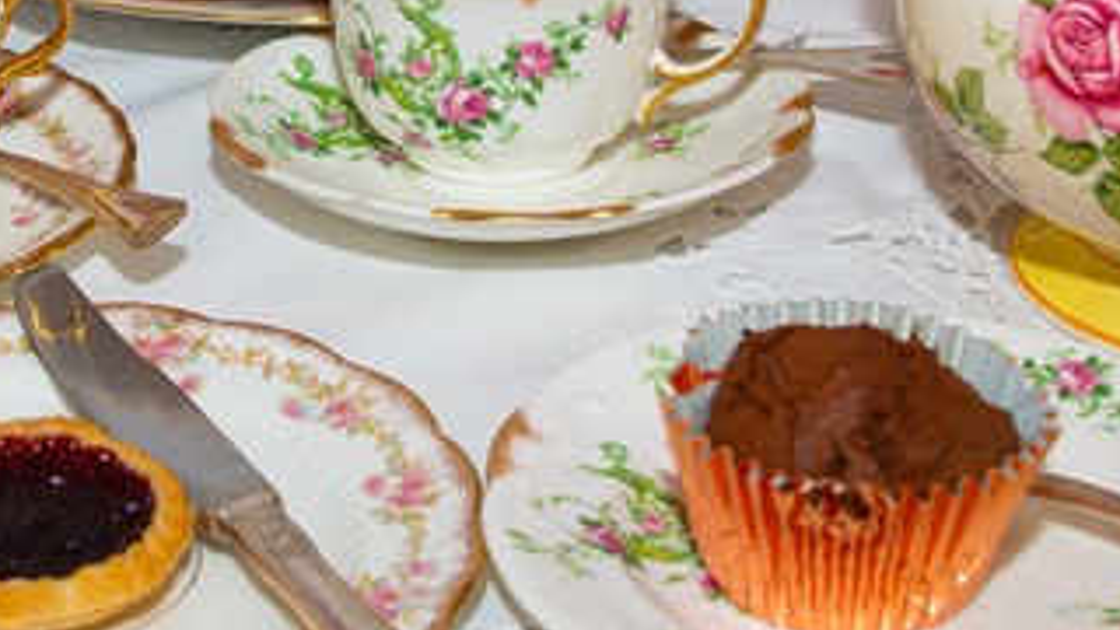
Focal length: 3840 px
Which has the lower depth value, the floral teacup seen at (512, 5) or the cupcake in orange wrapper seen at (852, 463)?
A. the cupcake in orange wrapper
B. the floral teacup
A
